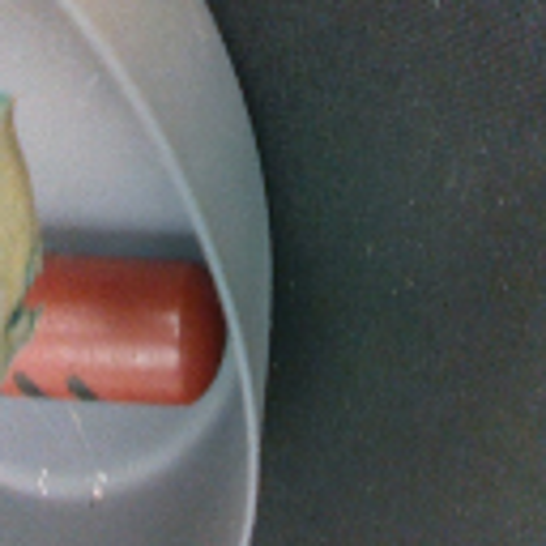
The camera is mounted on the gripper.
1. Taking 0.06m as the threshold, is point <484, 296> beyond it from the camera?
Yes
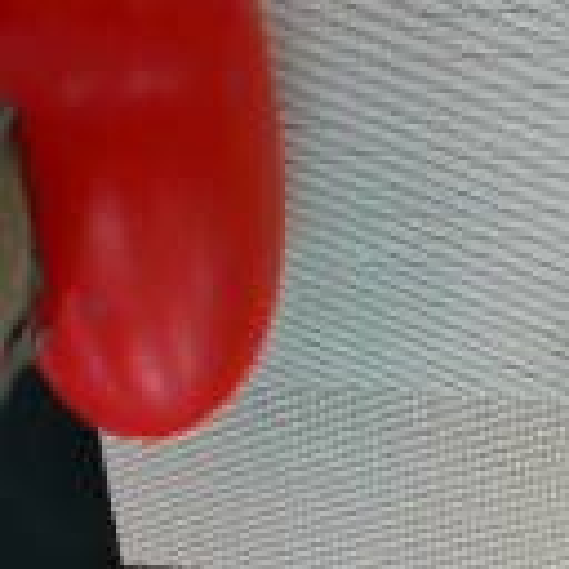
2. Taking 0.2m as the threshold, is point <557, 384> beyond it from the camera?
No
